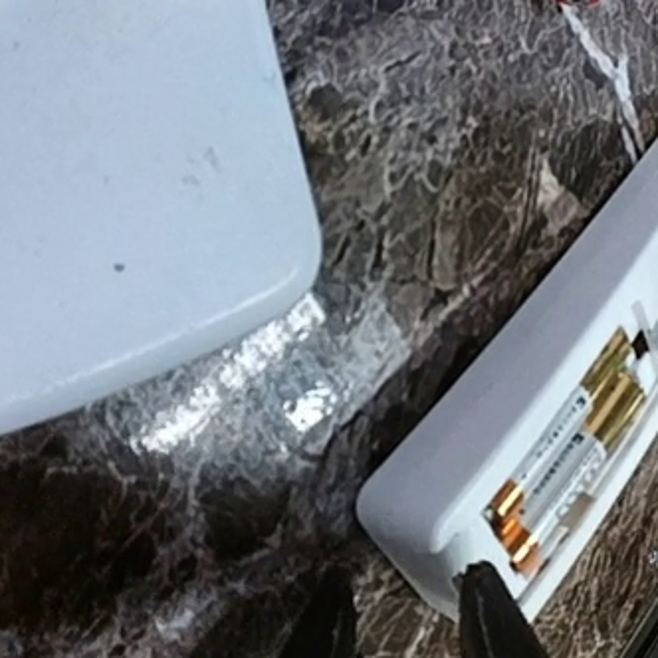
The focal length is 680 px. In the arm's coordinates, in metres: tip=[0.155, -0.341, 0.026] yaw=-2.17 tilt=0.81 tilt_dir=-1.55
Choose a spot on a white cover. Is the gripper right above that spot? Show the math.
White cover: at (36, 72)
Where the gripper would land: (351, 560)
Offset right in the picture ≈ -0.050 m
Offset up in the picture ≈ 0.069 m
Picture right, in the arm's axes = (cos(yaw), sin(yaw)) = (cos(-2.17), sin(-2.17)) = (-0.564, -0.826)
Picture up, in the arm's axes = (-sin(yaw), cos(yaw)) = (0.826, -0.564)
Move = offset right × picture right + offset up × picture up = -0.050 × (-0.564, -0.826) + 0.069 × (0.826, -0.564) = (0.085, 0.002) m
Target = tip + move = (0.155, -0.341) + (0.085, 0.002) = (0.240, -0.339) m
Length of the move = √(0.085² + 0.002²) = 0.085 m
Lined up (within 0.02 m)? 0.085 ≥ 0.02, so no
